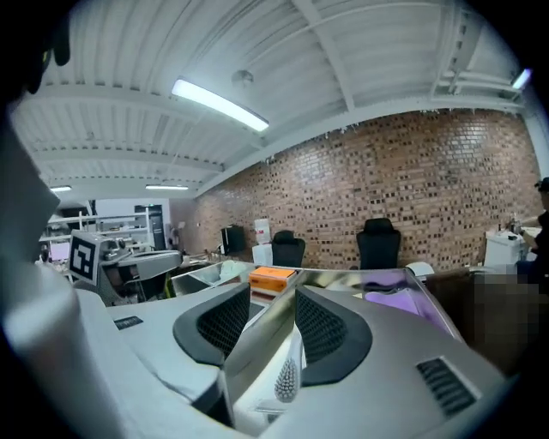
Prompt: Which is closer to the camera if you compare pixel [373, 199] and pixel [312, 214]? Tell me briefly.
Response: pixel [373, 199]

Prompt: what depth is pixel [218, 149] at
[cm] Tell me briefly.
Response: 371 cm, roughly.

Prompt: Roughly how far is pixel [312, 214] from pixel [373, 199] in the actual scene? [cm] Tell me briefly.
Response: About 123 cm, straight-line.

